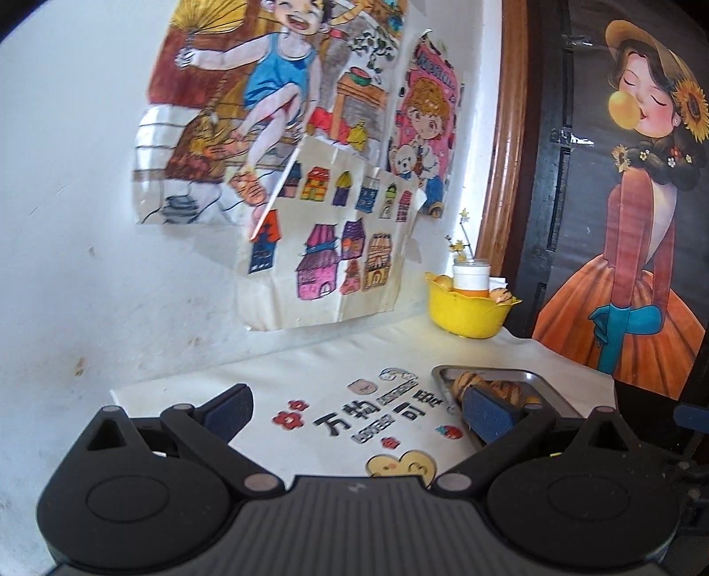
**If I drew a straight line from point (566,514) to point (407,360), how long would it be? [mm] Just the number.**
483

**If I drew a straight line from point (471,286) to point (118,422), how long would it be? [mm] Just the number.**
653

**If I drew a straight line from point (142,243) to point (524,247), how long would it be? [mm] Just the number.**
955

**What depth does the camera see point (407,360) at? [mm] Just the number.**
520

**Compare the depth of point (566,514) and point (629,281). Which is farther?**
point (629,281)

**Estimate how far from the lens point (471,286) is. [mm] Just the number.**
647

